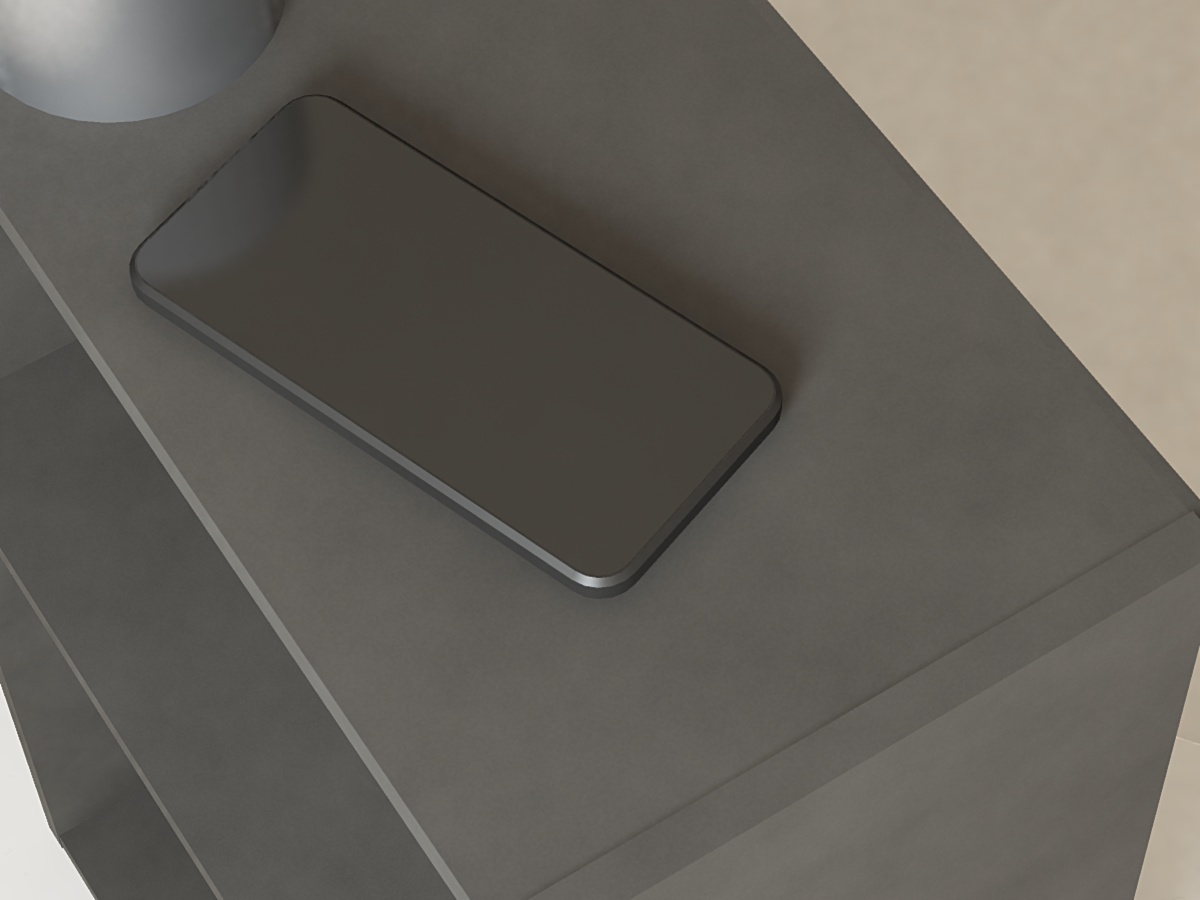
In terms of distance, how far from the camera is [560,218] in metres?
0.823

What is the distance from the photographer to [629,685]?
75.5 centimetres

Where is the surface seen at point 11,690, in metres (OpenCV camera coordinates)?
(-0.227, 0.093, 1.337)

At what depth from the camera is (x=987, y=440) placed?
30.98 inches

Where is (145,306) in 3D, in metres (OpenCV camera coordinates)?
(-0.106, -0.034, 0.811)

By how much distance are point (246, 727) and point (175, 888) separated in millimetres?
337

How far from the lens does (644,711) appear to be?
751mm

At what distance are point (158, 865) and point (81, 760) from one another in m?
0.060

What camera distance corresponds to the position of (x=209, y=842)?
3.568ft

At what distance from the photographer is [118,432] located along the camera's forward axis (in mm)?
1171

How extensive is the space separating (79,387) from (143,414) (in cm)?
39.3

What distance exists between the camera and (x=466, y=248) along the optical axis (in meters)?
0.808

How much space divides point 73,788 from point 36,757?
0.040 meters

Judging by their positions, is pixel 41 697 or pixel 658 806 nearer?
pixel 658 806

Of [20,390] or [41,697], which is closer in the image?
[20,390]

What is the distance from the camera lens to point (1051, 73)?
2841mm

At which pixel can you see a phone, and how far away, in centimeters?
(459, 343), 79.4 centimeters

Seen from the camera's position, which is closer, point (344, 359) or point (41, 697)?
point (344, 359)
